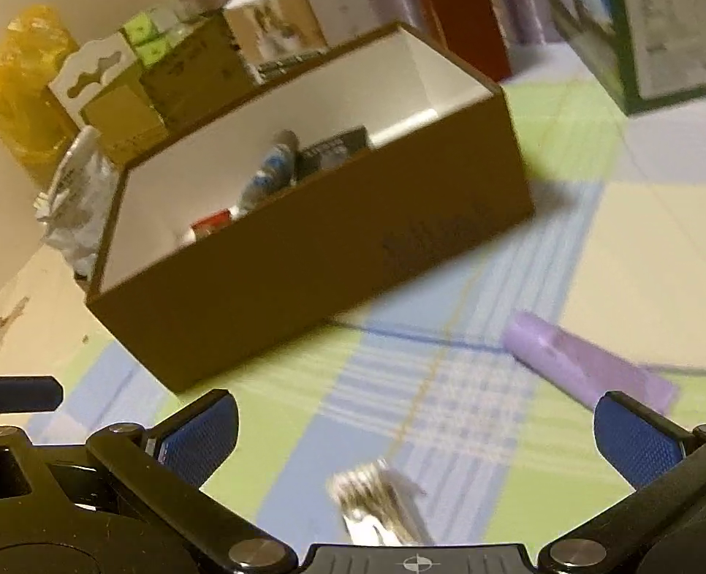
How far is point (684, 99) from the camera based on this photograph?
0.434 m

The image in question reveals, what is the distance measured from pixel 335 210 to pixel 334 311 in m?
0.092

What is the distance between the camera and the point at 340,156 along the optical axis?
1.709 feet

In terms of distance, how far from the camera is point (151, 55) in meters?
1.446

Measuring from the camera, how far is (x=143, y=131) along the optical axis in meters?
1.256

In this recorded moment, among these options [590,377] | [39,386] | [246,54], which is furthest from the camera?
[246,54]

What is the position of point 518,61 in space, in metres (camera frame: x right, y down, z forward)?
(0.201, -0.280, 0.618)

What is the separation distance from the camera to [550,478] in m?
0.278

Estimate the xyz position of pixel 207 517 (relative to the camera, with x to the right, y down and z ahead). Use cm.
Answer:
(-2.0, 3.1, 6.8)

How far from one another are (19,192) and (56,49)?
49.6 cm

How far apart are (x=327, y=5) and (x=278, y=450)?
20.84 inches

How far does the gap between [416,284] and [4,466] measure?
0.372 meters

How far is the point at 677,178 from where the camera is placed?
1.252 feet

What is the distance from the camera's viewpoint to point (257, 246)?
1.253ft

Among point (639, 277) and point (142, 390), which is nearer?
point (639, 277)

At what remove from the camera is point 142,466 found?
3.18 inches

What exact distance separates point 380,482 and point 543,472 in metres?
0.092

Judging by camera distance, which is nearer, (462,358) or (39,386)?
(39,386)

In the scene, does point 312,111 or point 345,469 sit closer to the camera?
point 345,469

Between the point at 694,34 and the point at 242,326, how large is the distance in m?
0.472

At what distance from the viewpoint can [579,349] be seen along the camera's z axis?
303mm

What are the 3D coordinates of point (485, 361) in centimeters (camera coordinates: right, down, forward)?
(8.7, 5.0, 35.4)

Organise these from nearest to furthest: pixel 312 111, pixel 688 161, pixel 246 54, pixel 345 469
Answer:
pixel 345 469, pixel 688 161, pixel 312 111, pixel 246 54
